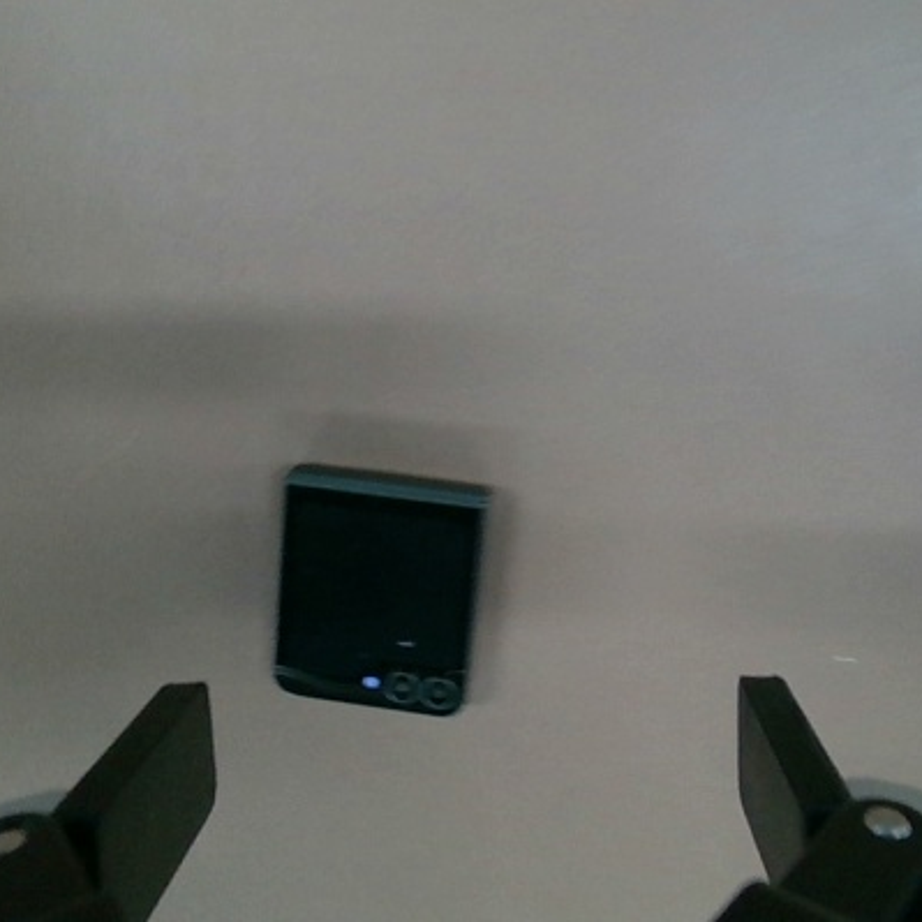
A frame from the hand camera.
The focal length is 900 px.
Does the black phone near (382, 551) surpass 0.1m in width? True or false? Answer: false
